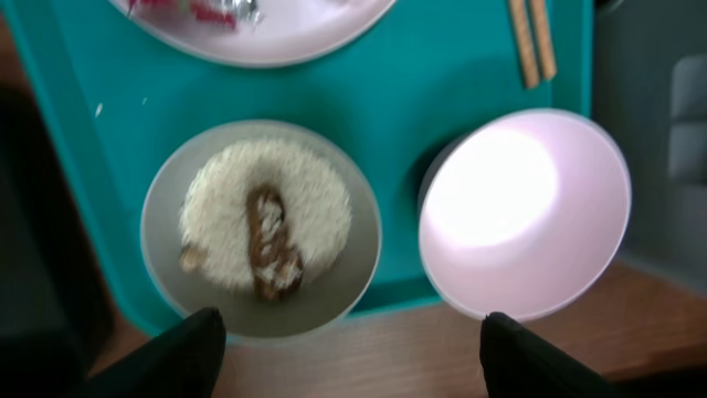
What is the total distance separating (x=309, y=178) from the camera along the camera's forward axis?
0.212m

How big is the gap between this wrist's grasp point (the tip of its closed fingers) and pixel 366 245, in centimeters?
10.5

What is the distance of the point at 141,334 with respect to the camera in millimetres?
245

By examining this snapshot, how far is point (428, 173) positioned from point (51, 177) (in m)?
0.213

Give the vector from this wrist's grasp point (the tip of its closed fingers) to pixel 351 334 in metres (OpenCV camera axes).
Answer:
(-0.001, 0.064, 0.165)

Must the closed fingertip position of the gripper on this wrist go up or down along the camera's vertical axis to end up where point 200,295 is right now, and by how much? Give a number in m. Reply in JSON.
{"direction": "down", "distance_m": 0.021}

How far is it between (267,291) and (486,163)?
6.04 inches

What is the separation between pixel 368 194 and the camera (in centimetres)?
18.0

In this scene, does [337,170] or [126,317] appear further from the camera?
[126,317]

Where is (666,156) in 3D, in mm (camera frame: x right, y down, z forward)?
(166, -23, 189)

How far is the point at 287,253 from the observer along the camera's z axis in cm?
20.8

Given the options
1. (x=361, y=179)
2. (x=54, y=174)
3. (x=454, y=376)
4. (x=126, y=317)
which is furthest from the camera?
(x=454, y=376)

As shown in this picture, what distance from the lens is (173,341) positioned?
72mm

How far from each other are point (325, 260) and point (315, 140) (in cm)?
7.9

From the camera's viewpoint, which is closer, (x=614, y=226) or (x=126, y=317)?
(x=614, y=226)

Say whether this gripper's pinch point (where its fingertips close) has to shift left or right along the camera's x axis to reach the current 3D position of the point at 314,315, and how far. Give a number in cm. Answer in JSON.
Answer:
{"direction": "left", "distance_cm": 2.2}

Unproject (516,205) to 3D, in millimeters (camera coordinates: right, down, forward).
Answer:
(106, 3, 233)

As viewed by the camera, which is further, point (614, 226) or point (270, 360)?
point (270, 360)

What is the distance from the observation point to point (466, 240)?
0.237 metres

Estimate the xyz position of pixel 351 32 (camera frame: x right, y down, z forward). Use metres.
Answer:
(-0.001, -0.086, 0.184)

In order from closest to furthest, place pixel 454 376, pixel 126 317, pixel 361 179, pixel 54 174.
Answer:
1. pixel 361 179
2. pixel 54 174
3. pixel 126 317
4. pixel 454 376

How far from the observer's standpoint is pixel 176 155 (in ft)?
0.572

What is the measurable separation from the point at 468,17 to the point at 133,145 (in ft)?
0.688

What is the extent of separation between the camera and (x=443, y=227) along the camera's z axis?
0.227 metres

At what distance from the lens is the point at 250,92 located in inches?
8.16

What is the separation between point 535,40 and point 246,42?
166mm

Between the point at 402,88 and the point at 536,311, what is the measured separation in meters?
0.153
